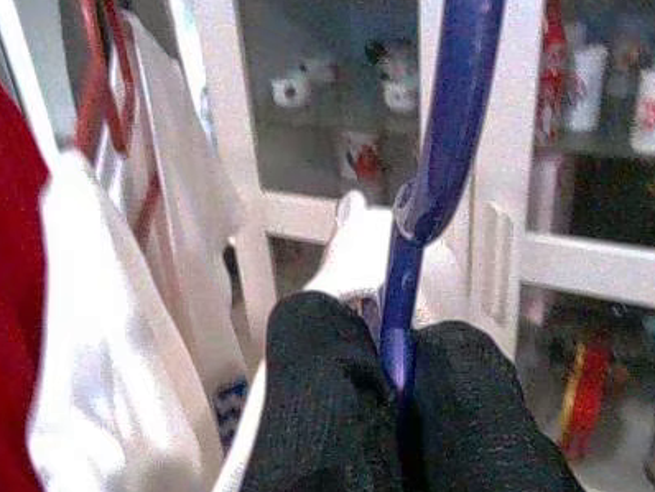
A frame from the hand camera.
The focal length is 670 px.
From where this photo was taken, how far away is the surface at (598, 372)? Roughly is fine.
approx. 85 centimetres
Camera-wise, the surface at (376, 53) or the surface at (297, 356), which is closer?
the surface at (297, 356)
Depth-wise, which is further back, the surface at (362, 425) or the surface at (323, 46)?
the surface at (323, 46)
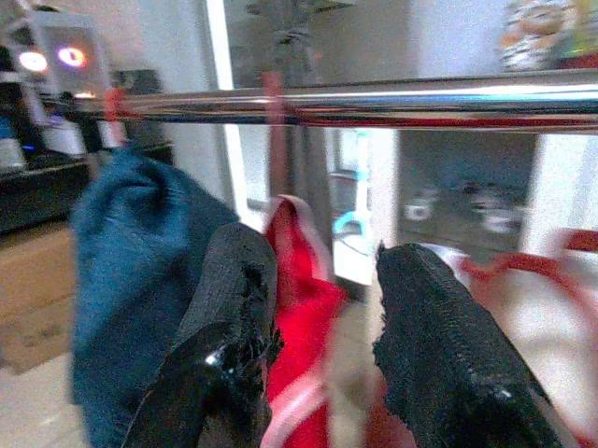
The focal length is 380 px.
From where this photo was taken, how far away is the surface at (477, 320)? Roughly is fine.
approx. 7 centimetres
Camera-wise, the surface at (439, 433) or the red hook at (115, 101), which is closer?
the surface at (439, 433)
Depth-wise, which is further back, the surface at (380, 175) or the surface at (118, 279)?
the surface at (380, 175)
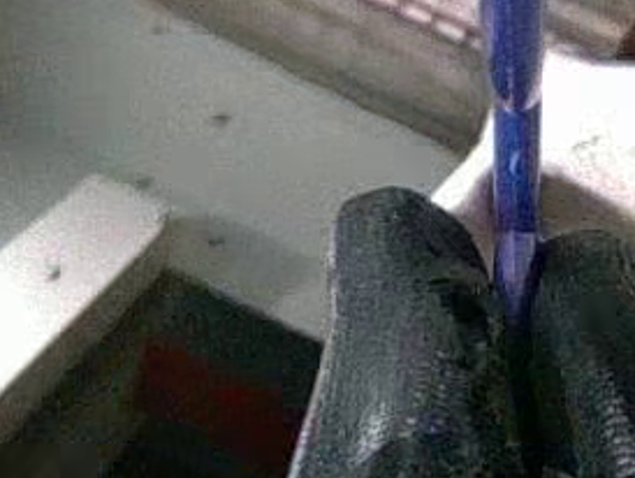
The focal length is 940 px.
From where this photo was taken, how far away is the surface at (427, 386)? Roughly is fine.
approx. 6 centimetres
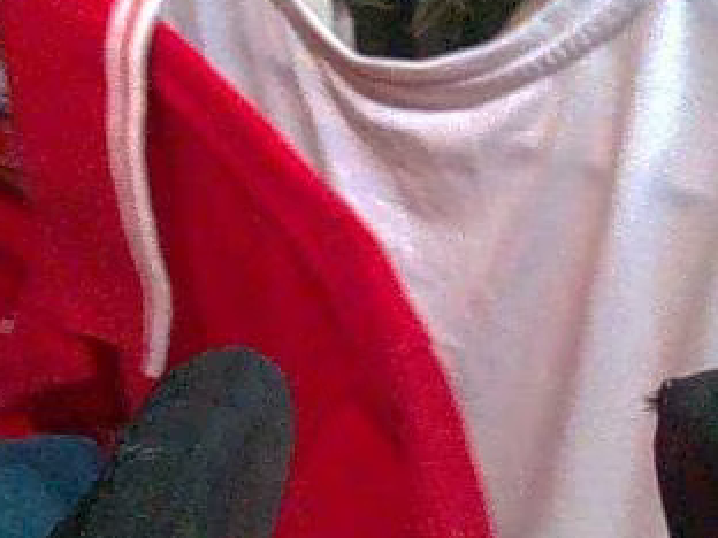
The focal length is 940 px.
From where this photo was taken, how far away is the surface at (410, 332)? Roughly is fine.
approx. 24 centimetres
